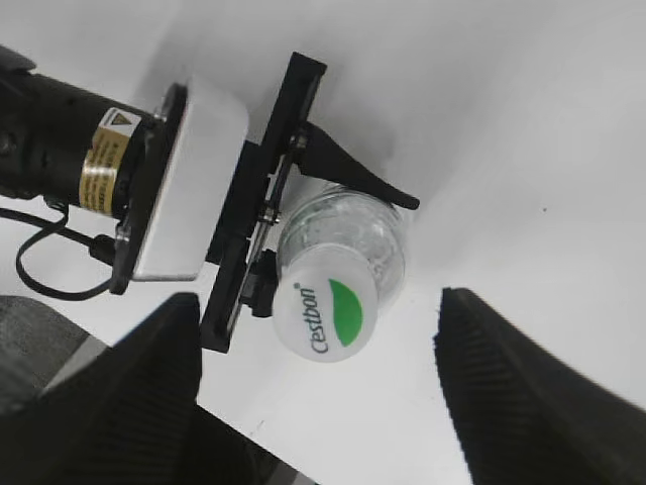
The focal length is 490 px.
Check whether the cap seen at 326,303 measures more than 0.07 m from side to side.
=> No
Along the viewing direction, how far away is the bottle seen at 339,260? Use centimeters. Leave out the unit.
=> 15.4
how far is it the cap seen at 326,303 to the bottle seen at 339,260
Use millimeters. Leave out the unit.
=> 14
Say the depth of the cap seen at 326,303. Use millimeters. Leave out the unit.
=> 148
